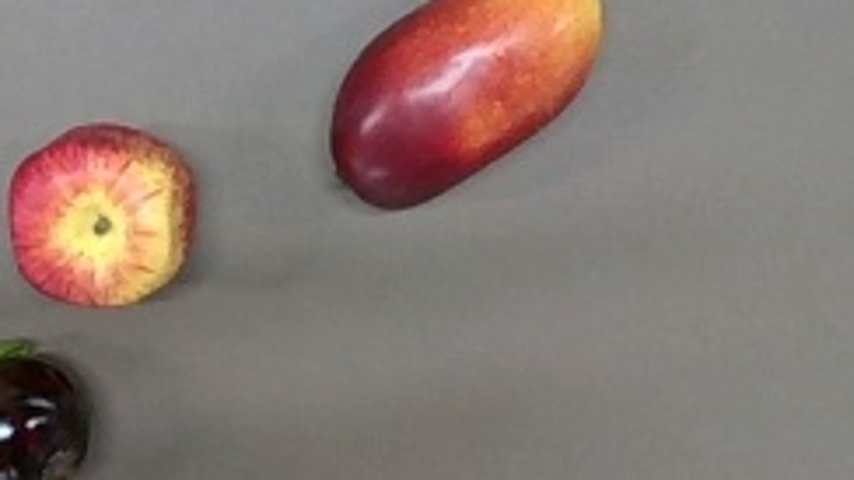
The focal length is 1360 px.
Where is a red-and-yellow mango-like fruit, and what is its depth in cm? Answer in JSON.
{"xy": [481, 64], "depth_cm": 49.4}
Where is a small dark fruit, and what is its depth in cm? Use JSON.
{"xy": [15, 415], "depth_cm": 52.4}
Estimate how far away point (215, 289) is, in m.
0.563
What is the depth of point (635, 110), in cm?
55.1
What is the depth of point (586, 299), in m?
0.566
